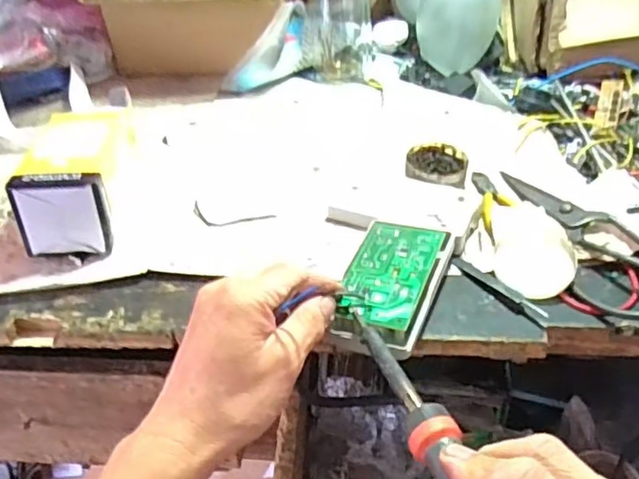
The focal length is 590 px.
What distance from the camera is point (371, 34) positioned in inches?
28.81

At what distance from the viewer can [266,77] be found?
69.8cm

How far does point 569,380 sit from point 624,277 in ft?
0.38

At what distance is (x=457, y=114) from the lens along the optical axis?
0.59 m

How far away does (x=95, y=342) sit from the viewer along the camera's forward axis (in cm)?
40.9

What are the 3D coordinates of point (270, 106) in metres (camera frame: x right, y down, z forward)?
(-0.056, -0.151, 0.674)

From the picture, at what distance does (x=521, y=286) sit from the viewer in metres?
0.41

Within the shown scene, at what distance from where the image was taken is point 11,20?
2.144 feet

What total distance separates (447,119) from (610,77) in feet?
0.58

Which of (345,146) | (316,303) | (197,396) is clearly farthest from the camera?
(345,146)

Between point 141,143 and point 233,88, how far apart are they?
0.527ft

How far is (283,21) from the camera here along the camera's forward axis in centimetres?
64.7

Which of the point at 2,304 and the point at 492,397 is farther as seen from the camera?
the point at 492,397

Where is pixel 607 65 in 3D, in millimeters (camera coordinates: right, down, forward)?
(299, -181, 616)

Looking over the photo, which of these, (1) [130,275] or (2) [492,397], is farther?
(2) [492,397]

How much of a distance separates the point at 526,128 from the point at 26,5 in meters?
0.58

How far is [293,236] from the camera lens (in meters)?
0.47

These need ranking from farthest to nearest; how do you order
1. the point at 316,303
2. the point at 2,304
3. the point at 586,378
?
1. the point at 586,378
2. the point at 2,304
3. the point at 316,303

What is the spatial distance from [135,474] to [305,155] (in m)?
0.36

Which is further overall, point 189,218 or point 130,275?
point 189,218

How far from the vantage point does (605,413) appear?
0.48 metres

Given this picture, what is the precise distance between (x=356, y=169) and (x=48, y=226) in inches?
10.29

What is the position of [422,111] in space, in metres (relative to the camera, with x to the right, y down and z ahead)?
(0.105, -0.131, 0.606)
